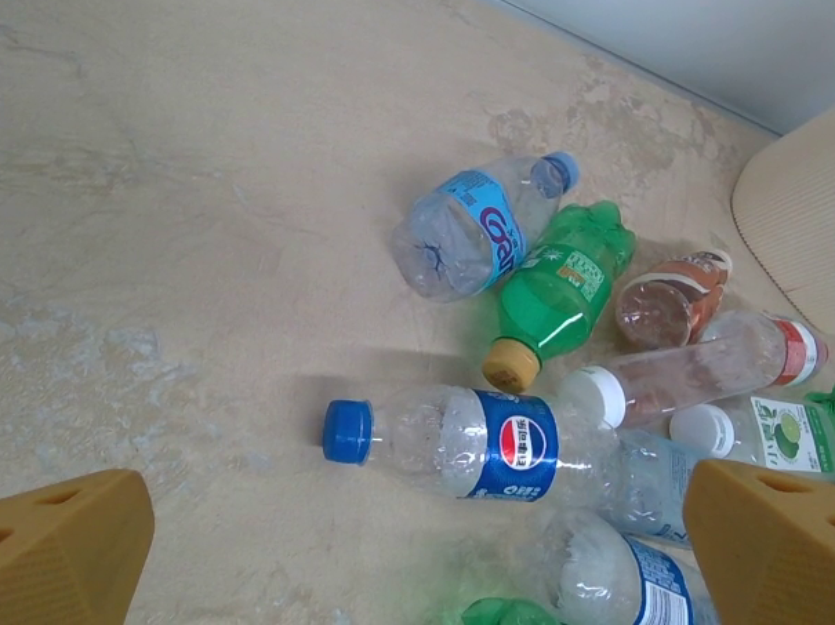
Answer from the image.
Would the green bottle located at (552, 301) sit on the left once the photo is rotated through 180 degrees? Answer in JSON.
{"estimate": "yes"}
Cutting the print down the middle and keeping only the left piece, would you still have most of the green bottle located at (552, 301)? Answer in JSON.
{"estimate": "no"}
